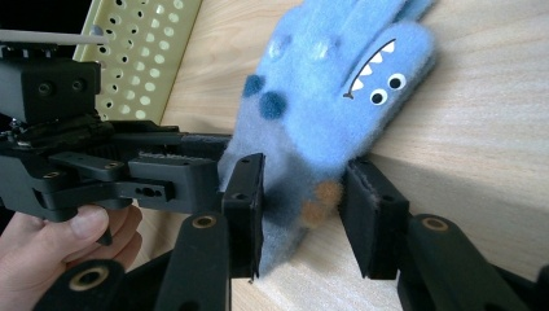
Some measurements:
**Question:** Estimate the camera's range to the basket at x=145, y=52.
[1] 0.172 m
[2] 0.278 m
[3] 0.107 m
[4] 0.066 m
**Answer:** [2]

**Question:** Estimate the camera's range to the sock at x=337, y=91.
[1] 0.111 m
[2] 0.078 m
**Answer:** [1]

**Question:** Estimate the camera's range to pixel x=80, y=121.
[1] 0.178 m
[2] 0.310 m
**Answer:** [1]

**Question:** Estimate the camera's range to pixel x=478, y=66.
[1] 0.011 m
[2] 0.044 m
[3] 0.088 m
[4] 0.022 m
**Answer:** [3]

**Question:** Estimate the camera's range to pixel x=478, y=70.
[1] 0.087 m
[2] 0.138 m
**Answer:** [1]

